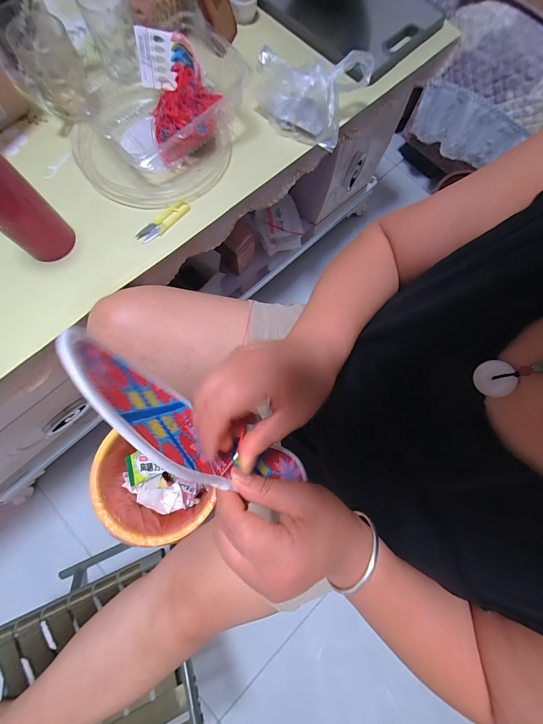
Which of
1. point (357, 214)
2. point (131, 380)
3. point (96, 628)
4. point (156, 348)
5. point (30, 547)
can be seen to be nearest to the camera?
point (131, 380)

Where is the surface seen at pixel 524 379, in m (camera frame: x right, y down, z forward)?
(0.160, 0.011, 0.181)

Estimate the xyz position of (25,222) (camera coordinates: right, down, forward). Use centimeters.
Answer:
(-30.1, -17.1, 35.0)

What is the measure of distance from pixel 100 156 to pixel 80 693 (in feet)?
2.698

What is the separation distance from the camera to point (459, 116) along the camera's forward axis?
864 mm

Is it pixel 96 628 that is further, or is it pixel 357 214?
pixel 357 214

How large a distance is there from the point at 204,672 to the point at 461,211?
107.0 cm

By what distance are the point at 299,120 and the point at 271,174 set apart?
110 mm

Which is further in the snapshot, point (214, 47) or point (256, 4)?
point (256, 4)

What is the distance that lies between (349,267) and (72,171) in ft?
1.453

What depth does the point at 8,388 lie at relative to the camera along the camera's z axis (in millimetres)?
400

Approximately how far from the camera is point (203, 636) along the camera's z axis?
442mm

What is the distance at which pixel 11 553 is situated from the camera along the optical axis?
30.41 inches

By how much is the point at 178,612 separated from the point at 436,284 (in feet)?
1.844

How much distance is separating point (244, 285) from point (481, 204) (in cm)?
65.3

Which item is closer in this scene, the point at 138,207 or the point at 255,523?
the point at 255,523

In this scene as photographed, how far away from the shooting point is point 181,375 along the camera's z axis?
386 mm

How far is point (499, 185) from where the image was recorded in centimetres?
22.5

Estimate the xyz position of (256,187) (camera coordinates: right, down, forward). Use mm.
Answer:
(-25, -282, 463)

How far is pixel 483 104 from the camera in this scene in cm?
81.1

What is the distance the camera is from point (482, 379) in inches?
7.82

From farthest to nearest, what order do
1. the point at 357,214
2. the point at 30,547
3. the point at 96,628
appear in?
the point at 357,214
the point at 30,547
the point at 96,628

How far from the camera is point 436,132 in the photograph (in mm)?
958
